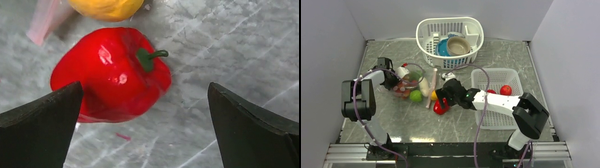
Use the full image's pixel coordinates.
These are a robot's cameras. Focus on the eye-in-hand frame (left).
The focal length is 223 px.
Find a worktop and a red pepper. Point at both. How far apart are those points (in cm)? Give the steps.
Worktop: at (238, 11), depth ≈ 19.6 cm
Red pepper: at (111, 75), depth ≈ 14.5 cm
Difference across the image ≈ 11.6 cm
Depth difference = 19.6 - 14.5 = 5.1 cm
Distance = √(difference across the image² + depth difference²) = √(11.6² + 5.1²) = 12.7 cm
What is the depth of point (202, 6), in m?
0.199
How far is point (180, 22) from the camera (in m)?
0.203
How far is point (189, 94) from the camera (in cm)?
21.1
